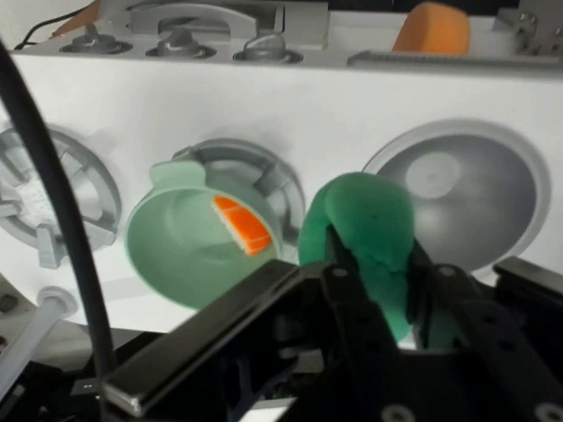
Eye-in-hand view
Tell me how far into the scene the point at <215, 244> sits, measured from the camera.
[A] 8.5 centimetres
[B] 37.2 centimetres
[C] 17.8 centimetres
[B] 37.2 centimetres
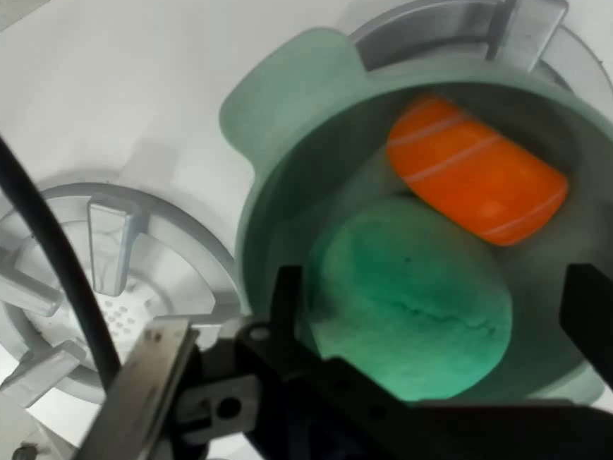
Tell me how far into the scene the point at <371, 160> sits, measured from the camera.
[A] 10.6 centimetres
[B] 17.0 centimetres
[B] 17.0 centimetres
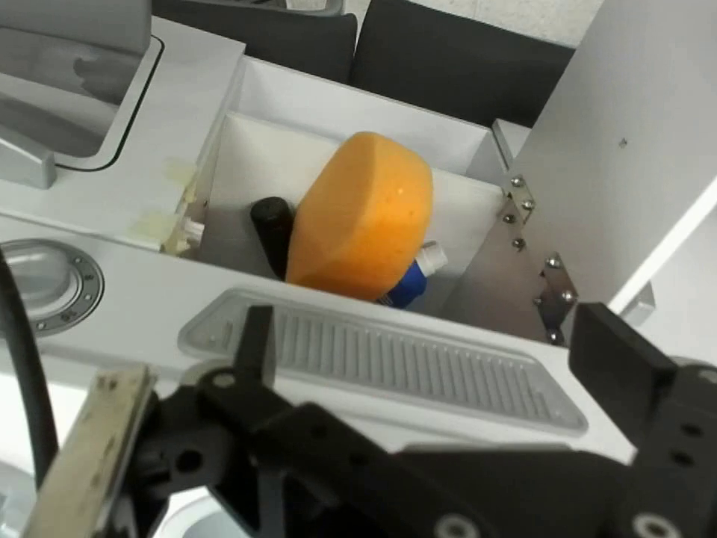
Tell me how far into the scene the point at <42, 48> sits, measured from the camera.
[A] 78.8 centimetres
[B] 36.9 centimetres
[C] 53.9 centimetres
[B] 36.9 centimetres
